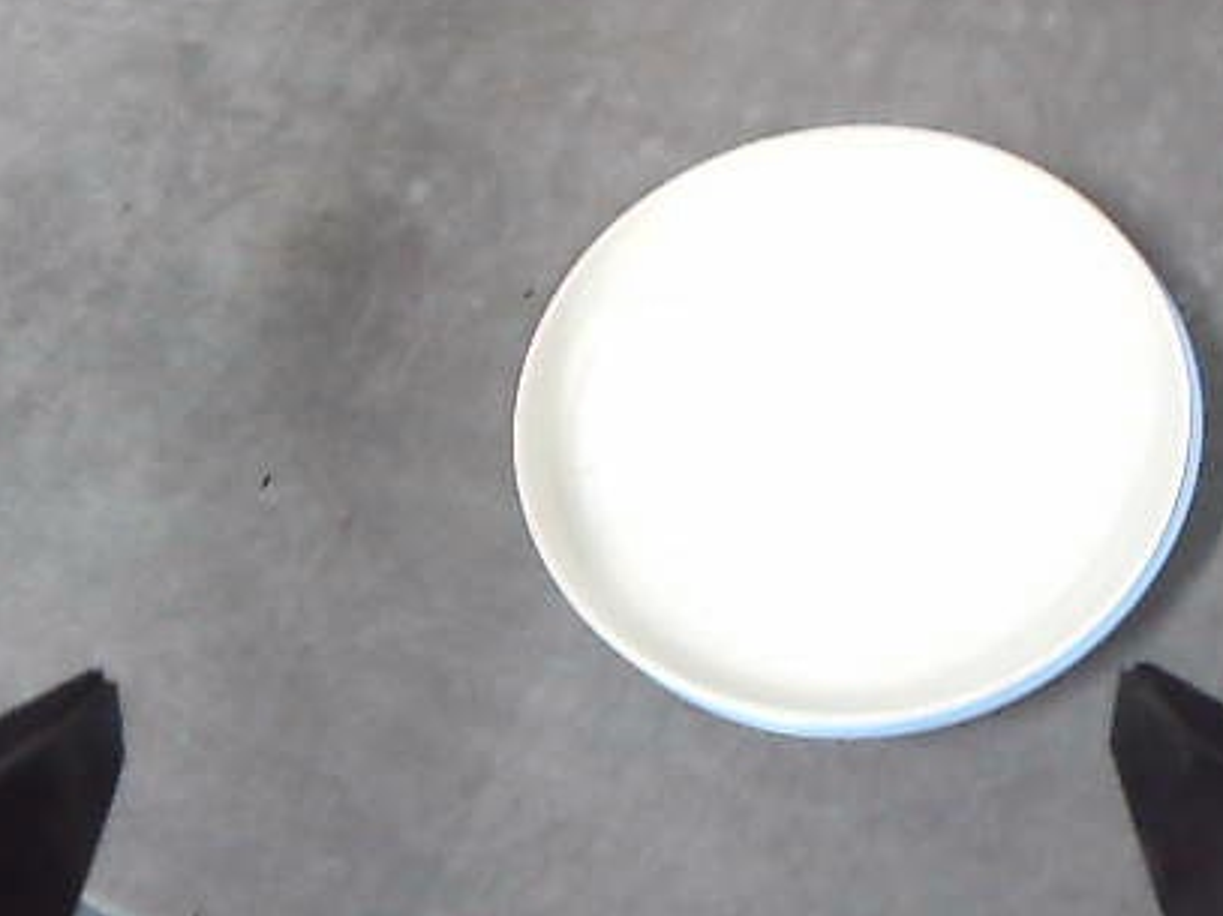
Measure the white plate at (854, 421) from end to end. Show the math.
Physical size ~ 20.0 cm
Opposite edges: (628, 660), (1086, 202)
Size in pixels = sqrt((1086 - 628)**2 + (660 - 202)**2) = 648 px
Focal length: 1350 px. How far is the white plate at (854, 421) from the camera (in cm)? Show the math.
Depth = focal length * physical size / size in pixels = 1350 * 20.0 / 648 = 41.7 cm
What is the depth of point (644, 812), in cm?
40.1
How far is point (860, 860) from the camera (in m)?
0.375
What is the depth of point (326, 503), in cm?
49.0
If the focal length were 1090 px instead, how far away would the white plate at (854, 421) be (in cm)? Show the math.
Depth = focal length * physical size / size in pixels = 1090 * 20.0 / 648 = 33.6 cm
